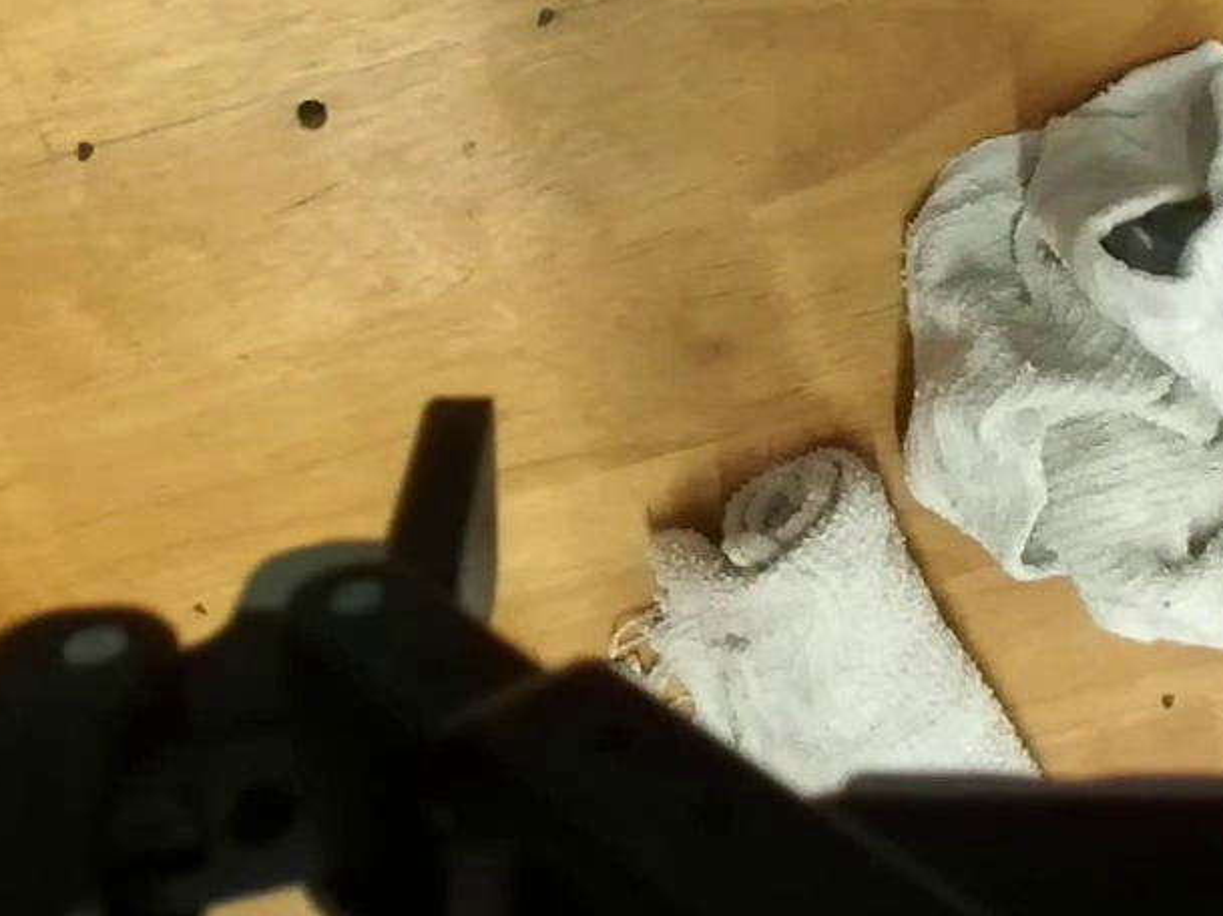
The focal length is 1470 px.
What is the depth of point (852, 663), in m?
0.470
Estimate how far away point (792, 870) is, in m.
0.078
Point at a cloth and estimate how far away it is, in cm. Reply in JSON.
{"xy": [1177, 254], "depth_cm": 40.6}
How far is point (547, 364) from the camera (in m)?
0.480
